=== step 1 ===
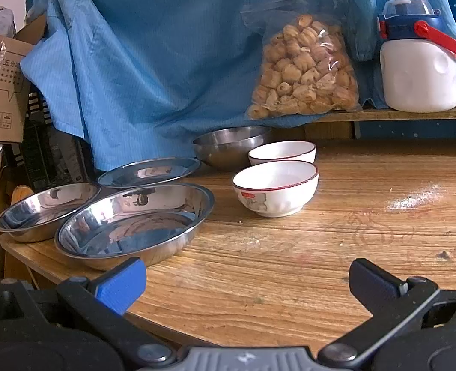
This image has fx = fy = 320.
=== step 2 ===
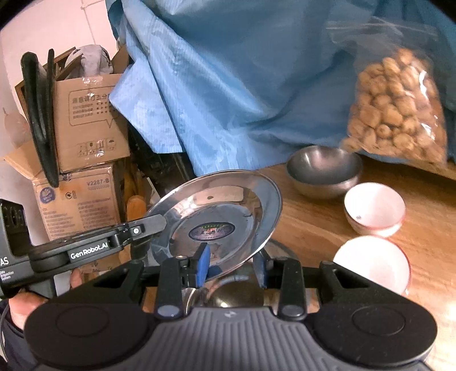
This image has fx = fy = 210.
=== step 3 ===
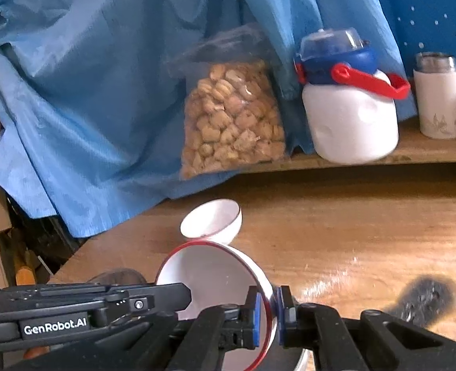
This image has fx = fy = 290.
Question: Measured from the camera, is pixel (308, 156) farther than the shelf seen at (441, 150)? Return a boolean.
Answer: True

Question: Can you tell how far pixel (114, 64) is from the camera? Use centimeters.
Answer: 44.3

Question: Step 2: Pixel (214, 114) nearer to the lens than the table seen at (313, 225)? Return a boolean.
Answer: False

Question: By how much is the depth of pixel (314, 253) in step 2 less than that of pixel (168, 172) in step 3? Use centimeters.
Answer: 28.5

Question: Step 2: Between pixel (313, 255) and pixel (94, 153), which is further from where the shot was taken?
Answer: pixel (94, 153)

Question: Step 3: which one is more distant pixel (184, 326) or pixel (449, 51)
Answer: pixel (449, 51)

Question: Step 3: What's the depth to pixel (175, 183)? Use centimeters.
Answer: 51.2

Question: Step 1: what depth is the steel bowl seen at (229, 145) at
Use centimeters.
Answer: 46.2

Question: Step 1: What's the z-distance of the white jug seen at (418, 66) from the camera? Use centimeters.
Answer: 30.9

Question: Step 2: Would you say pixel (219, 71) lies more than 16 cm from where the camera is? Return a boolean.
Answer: True

